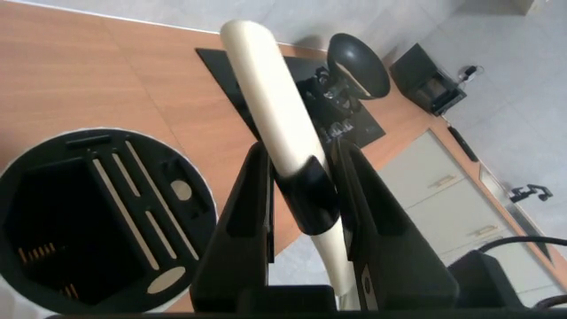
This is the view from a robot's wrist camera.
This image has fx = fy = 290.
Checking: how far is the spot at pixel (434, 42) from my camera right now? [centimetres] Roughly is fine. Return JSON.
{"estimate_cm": 173}

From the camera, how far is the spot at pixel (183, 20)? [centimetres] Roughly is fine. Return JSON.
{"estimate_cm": 70}

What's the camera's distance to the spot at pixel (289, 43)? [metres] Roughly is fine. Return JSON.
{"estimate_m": 1.01}

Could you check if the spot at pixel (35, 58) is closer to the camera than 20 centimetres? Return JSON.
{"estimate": false}

